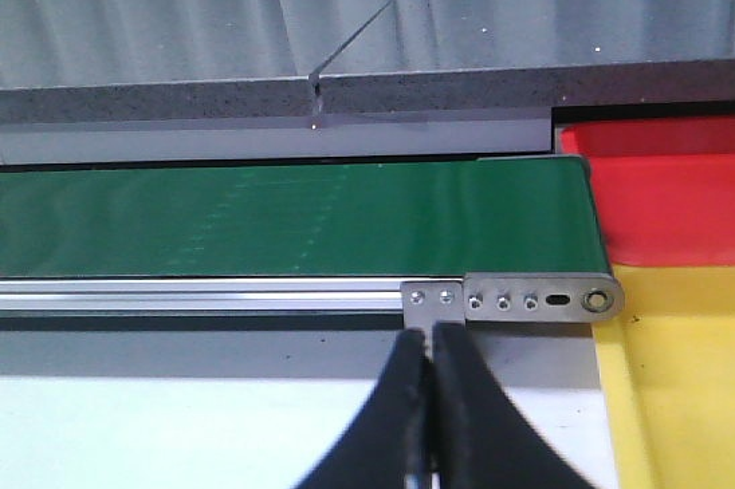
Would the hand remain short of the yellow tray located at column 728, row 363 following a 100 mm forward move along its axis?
Yes

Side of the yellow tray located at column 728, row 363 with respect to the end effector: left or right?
Going by the photo, right.

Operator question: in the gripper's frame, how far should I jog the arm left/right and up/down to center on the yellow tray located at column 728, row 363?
It's 162 mm to the right and 143 mm down.

